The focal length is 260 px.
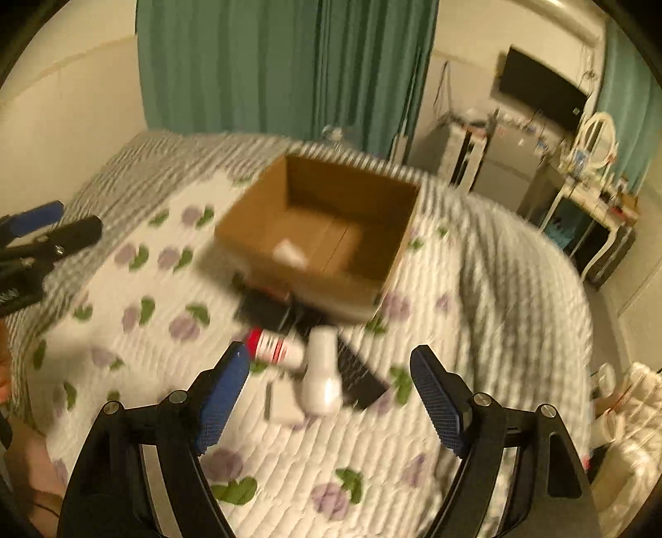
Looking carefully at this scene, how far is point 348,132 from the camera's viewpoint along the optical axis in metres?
1.81

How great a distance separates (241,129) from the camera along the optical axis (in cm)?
129.4

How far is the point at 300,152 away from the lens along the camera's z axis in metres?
0.59

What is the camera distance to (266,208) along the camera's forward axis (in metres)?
0.39

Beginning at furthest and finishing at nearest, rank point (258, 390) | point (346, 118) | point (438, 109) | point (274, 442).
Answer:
point (346, 118), point (438, 109), point (258, 390), point (274, 442)

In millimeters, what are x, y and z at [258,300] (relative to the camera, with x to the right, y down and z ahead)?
(-97, 29, 332)

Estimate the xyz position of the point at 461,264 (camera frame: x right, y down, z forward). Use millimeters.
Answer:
(216, -23, 382)

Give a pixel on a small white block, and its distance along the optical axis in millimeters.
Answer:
[284,404], 260 millimeters

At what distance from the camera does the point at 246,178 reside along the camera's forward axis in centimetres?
50.5

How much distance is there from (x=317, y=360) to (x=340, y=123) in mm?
2294

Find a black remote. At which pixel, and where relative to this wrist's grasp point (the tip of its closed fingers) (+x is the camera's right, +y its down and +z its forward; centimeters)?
[358, 373], offset (3.1, 7.4, 15.4)

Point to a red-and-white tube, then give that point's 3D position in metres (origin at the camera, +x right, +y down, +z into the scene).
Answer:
(271, 348), at (-0.071, 0.084, 0.292)

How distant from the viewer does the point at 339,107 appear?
1911 millimetres

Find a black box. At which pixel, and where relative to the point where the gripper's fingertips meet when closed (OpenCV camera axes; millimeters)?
(265,308), offset (-87, 4, 198)

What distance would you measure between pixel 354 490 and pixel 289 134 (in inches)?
84.64

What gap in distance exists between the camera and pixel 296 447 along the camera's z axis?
0.25 meters

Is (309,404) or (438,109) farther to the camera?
(438,109)

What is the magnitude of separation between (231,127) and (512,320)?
155.6 cm

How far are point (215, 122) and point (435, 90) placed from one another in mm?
1617

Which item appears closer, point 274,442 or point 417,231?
point 274,442

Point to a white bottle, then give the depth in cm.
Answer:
(323,381), 25.7 cm

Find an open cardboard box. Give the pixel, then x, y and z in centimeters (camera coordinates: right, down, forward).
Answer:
(265, 224), at (-10.8, -8.9, 40.5)

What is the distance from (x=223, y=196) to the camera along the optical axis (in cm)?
46.3
